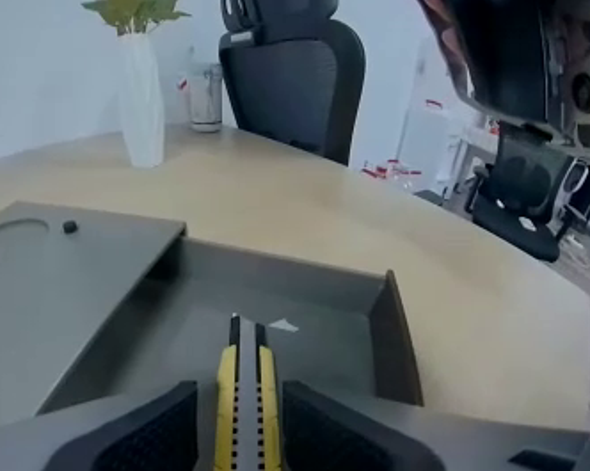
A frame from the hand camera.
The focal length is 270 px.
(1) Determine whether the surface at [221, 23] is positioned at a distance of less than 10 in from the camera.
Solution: no
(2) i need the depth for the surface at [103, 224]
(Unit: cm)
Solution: approx. 15.6 cm
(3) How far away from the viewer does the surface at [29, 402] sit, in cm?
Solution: approx. 5.6 cm
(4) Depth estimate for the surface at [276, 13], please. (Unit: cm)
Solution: approx. 47.1 cm
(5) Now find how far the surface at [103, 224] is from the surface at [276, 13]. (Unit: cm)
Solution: approx. 55.9 cm
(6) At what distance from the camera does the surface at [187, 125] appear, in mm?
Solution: approx. 740 mm
